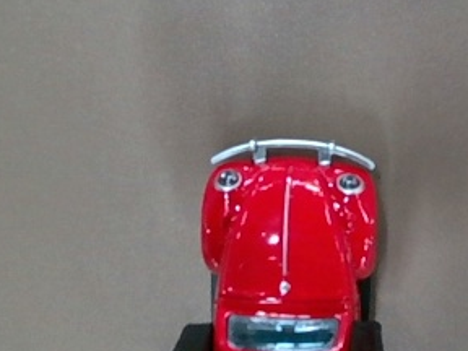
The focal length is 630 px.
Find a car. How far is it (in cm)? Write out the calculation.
Pixel: (290, 207)
Edge pixels: (213, 321), (353, 321)
Size in the image = 353 - 213 = 140 px
Actual size ~ 3.2 cm
Depth = focal length * actual size / size in the image = 630 * 3.2 / 140 = 14.4 cm
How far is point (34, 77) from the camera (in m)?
0.176
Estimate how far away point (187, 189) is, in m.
0.178
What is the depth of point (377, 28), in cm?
16.9
